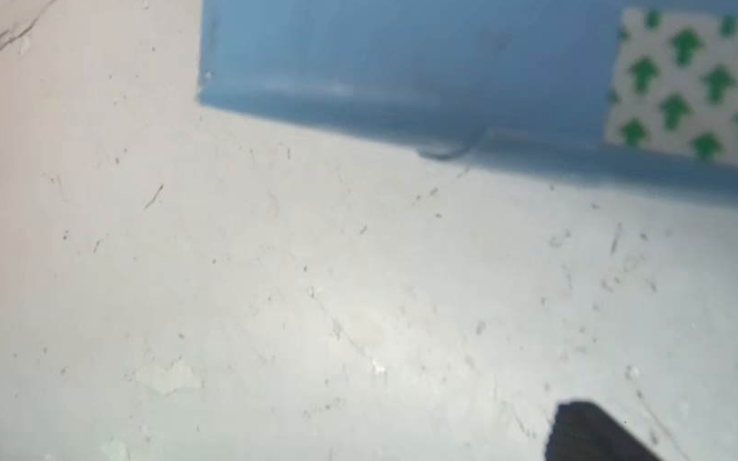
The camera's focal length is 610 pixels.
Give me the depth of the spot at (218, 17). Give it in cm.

10.0 centimeters

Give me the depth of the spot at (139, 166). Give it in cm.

22.1 centimeters

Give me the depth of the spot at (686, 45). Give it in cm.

7.3 centimeters

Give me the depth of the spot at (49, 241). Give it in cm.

25.2 centimeters

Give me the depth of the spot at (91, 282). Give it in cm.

24.5 centimeters

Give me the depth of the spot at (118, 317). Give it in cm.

24.2 centimeters

